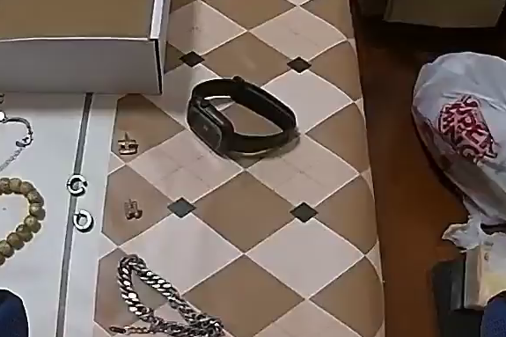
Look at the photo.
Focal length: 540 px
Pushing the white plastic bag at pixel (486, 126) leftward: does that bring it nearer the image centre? Yes.
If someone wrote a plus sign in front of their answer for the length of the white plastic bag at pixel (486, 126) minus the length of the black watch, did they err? No.
